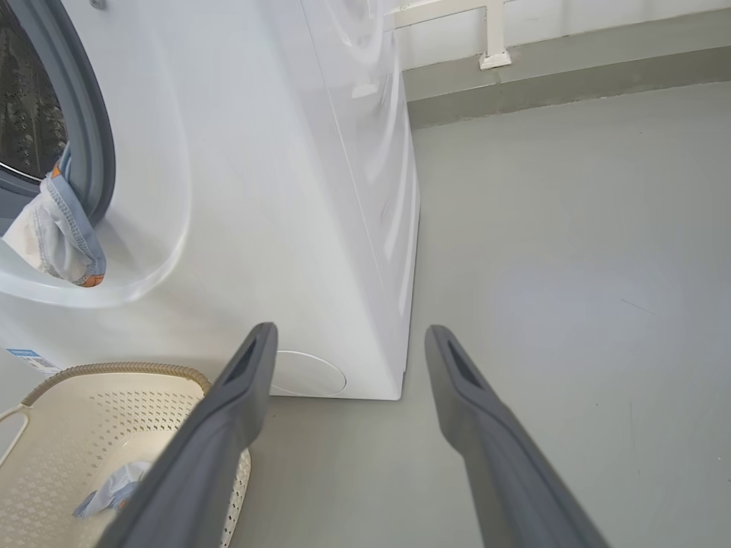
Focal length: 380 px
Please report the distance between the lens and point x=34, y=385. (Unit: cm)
Approximately 58.4cm.
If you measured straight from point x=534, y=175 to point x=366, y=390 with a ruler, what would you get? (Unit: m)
Approximately 0.471m.
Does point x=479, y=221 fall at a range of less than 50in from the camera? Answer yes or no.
yes
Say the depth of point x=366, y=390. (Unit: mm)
Roughly 415mm from the viewpoint.
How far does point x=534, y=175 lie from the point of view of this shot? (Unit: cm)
Approximately 64.7cm.
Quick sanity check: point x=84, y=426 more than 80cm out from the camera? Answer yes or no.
no
